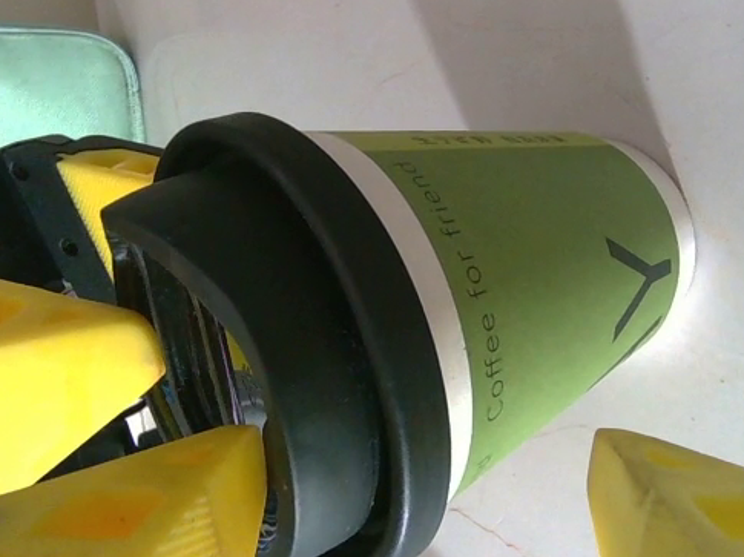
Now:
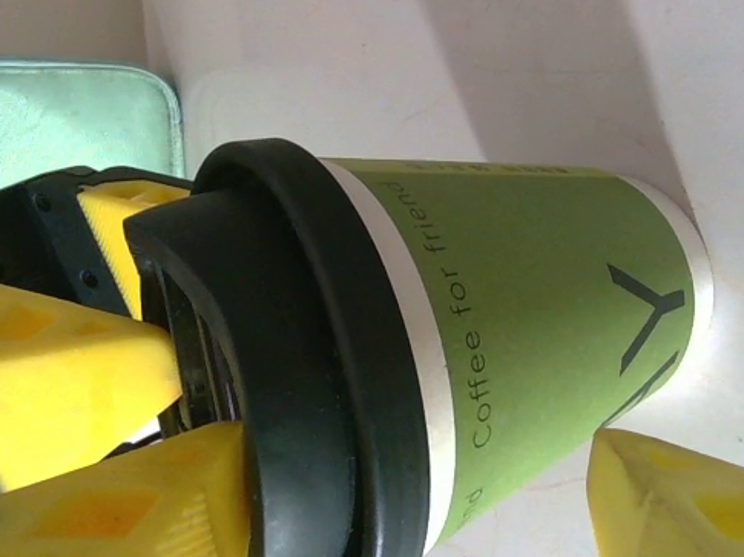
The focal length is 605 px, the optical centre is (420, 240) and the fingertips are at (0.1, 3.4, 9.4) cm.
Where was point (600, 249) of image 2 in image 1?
[599, 223]
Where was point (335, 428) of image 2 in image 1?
[360, 417]
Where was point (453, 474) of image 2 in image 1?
[469, 448]
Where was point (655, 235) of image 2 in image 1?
[646, 205]
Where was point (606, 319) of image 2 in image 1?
[604, 292]
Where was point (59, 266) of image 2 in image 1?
[37, 233]
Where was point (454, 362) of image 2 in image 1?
[473, 345]
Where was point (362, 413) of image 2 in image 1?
[391, 403]
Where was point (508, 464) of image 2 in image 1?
[513, 430]
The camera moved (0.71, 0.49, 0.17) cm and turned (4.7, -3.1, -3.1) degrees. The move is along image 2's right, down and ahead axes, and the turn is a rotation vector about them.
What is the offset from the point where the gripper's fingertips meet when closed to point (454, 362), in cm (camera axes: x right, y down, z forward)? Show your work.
Same point in image 1: (473, 345)
Lens distortion: small
With the camera's turn undone = (473, 345) rotated by (-4.7, 3.1, 3.1) degrees = (500, 401)
Disparity in x = 500 - 454 = 46 px
Pixels from centre = 500 - 420 = 80 px
Depth = (focal length * move right - pixels from centre * move ahead) / disparity = (605 * 0.71 - 80 * 0.17) / 46 = (429.55 - 13.6) / 46 = 415.95 / 46 = 9.0 cm
Right of the camera = (x - centre x) * depth / focal length = (454 - 420) * 9.0 / 605 = 0.5 cm
Down from the camera = (y - centre y) * depth / focal length = (362 - 240) * 9.0 / 605 = 1.8 cm
From the fingertips = (right, down, depth) - fingertips = (0.5, 1.8, 9.0) - (0.1, 3.4, 9.4) = (0.4, -1.6, -0.4) cm
Between the fingers? maybe
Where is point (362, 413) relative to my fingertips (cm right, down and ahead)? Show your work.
Same point in image 1: (391, 403)
Lens distortion: small
With the camera's turn undone = (391, 403) rotated by (-4.7, 3.1, 3.1) degrees = (413, 456)
Disparity in x = 413 - 362 = 51 px
Pixels from centre = 413 - 420 = -7 px
Depth = (focal length * move right - pixels from centre * move ahead) / disparity = (605 * 0.71 - (-7) * 0.17) / 51 = (429.55 - (-1.19)) / 51 = 430.74 / 51 = 8.4 cm
Right of the camera = (x - centre x) * depth / focal length = (362 - 420) * 8.4 / 605 = -0.8 cm
Down from the camera = (y - centre y) * depth / focal length = (413 - 240) * 8.4 / 605 = 2.4 cm
From the fingertips = (right, down, depth) - fingertips = (-0.8, 2.4, 8.4) - (0.1, 3.4, 9.4) = (-0.9, -1.0, -1.0) cm
Between the fingers? maybe
